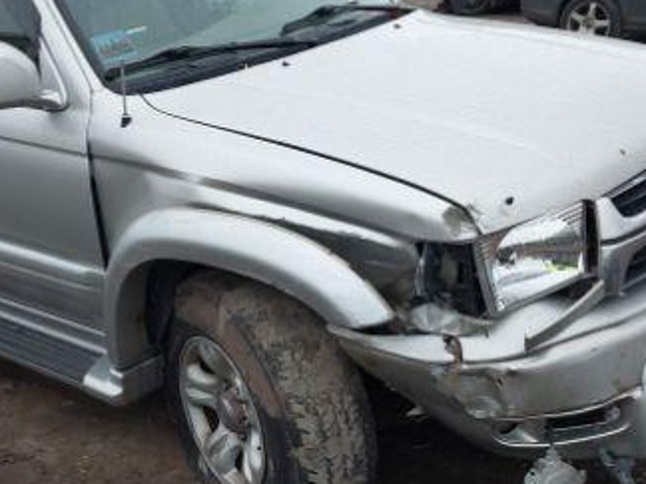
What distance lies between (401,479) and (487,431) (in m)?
0.94

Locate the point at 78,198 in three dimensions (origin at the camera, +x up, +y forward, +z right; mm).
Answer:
(145, 3490, -799)

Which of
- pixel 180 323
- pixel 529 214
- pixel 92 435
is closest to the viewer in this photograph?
pixel 529 214

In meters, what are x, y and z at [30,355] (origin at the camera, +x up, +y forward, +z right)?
(-0.41, 3.85, -1.06)

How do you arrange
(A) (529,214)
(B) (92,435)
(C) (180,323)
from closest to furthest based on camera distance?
1. (A) (529,214)
2. (C) (180,323)
3. (B) (92,435)

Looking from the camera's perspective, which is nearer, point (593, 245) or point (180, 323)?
point (593, 245)

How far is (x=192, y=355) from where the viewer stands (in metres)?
3.45

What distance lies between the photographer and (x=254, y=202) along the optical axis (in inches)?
119

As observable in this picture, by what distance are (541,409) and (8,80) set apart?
72.8 inches

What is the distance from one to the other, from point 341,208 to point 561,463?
88 centimetres

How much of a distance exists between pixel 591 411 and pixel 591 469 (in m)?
1.00

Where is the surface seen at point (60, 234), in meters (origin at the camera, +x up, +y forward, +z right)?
(0.03, 3.62, -0.89)

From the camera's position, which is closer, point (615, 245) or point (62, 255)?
point (615, 245)

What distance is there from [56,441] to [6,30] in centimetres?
159

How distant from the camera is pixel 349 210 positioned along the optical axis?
2845 mm

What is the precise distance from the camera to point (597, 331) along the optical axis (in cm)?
279

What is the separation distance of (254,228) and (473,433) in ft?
2.64

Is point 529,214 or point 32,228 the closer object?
point 529,214

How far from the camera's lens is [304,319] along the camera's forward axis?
10.2 feet

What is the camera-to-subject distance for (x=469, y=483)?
370 centimetres

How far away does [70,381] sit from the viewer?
12.0 ft

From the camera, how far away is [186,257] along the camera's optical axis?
3.15m

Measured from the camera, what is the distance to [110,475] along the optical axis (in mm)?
3871
